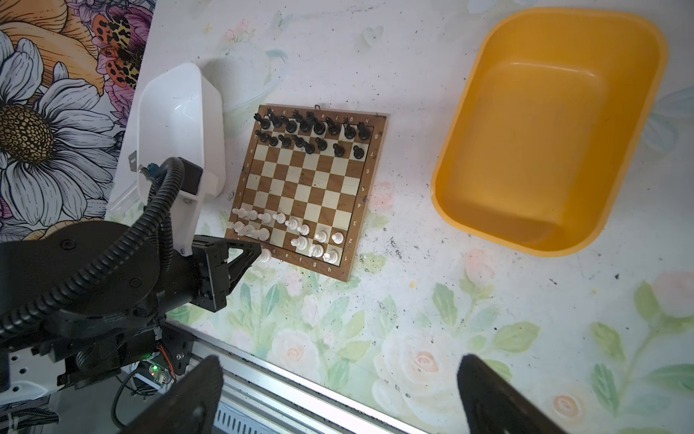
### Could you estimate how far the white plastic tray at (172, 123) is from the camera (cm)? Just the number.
52.7

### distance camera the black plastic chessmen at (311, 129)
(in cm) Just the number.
40.2

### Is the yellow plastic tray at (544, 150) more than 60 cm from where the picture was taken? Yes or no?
No.

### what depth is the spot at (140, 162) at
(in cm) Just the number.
46.2

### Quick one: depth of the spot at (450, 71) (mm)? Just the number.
357

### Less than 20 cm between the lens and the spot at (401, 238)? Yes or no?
No.

